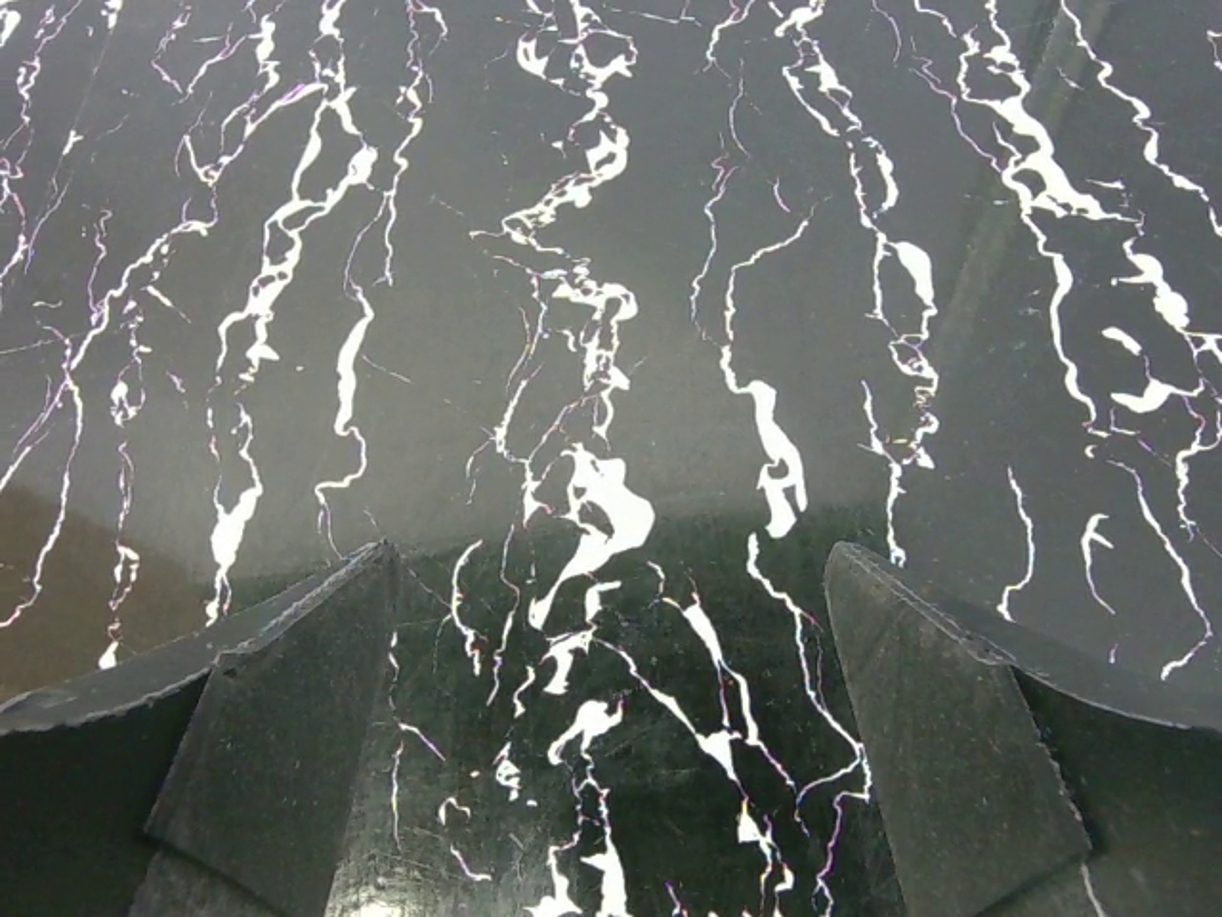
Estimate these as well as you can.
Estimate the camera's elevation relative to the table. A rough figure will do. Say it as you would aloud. Twenty-one centimetres
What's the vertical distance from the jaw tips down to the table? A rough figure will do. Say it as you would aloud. Seven centimetres
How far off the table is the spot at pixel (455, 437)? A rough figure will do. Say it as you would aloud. Zero centimetres
